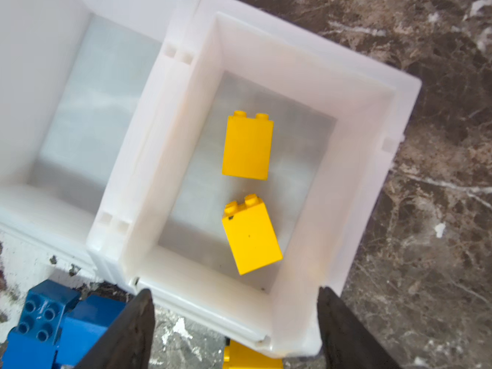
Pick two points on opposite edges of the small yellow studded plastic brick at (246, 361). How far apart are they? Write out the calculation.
True size ≈ 4.2 cm
Edge pixels: (224, 361), (282, 361)
Size in the image = 282 − 224 = 58 px
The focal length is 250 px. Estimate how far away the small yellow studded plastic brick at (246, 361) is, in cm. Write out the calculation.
Depth = focal length × true size / size in the image = 250 × 4.2 / 58 = 18.1 cm
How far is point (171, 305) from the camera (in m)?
0.17
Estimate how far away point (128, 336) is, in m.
0.07
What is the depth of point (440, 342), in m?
0.20
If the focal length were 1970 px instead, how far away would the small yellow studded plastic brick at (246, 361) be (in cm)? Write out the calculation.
Depth = focal length × true size / size in the image = 1970 × 4.2 / 58 = 142.7 cm
